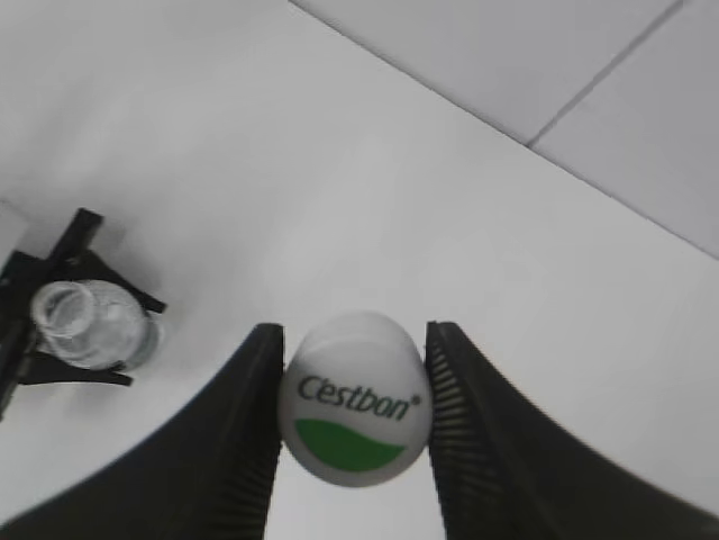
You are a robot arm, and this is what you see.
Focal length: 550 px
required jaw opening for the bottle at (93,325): 86 millimeters.
